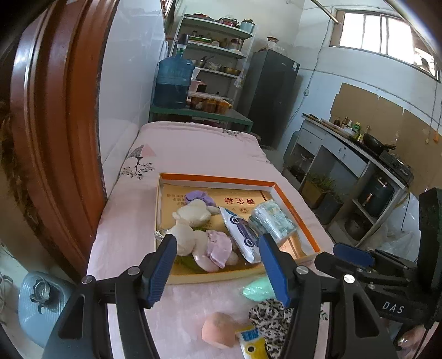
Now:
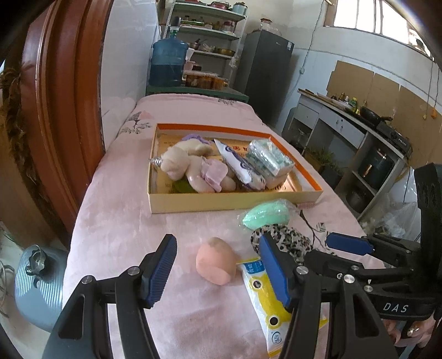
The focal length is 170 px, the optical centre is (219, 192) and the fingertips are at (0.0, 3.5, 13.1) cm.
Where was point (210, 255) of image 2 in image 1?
[215, 334]
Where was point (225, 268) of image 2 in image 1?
[226, 341]
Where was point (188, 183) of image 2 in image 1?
[194, 261]
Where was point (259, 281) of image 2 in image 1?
[253, 346]
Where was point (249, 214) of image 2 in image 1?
[250, 286]
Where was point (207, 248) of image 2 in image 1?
[212, 326]
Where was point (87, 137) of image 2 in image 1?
[88, 194]
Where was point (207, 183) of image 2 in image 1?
[212, 261]
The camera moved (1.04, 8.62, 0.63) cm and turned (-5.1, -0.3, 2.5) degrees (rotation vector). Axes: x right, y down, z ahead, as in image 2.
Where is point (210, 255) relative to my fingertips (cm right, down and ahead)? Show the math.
In image 1: (215, 334)
Lens distortion: too large to triangulate
Depth ≈ 14.6 cm
Right of the camera ≈ -0.8 cm
Down from the camera ≈ 5.6 cm
From the fingertips = (right, down, depth) - fingertips = (-0.8, 5.6, 14.6) - (0.0, 3.5, 13.1) = (-0.8, 2.1, 1.5) cm
Between the fingers? no
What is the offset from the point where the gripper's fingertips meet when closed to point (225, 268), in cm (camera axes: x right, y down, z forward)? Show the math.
In image 1: (226, 341)
Lens distortion: too large to triangulate
Depth ≈ 14.0 cm
Right of the camera ≈ 0.6 cm
Down from the camera ≈ 6.6 cm
From the fingertips = (right, down, depth) - fingertips = (0.6, 6.6, 14.0) - (0.0, 3.5, 13.1) = (0.6, 3.1, 0.9) cm
Between the fingers? no
